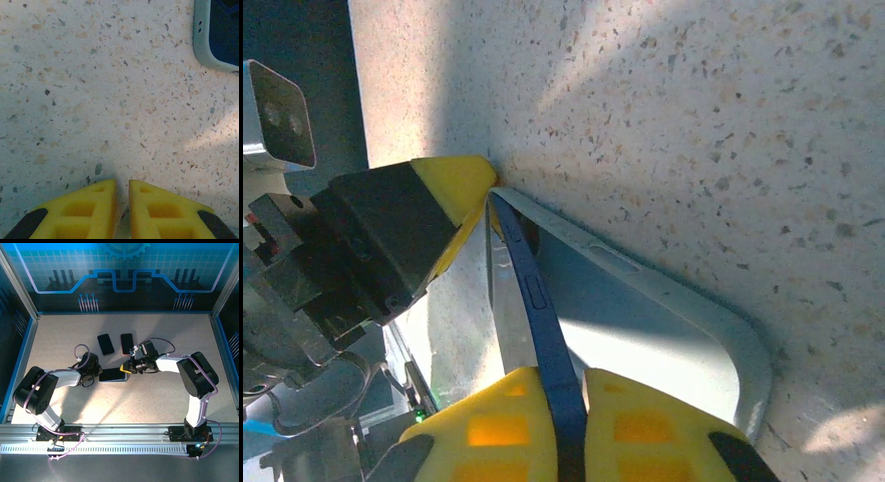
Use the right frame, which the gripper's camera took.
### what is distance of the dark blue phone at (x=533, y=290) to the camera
Roughly 11.5 cm

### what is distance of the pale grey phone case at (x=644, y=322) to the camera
Roughly 12.9 cm

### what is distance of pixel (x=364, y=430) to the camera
Roughly 41.1 cm

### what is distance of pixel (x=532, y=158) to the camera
Roughly 17.3 cm

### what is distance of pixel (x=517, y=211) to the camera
Roughly 16.8 cm

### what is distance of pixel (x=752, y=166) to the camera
Roughly 9.1 cm

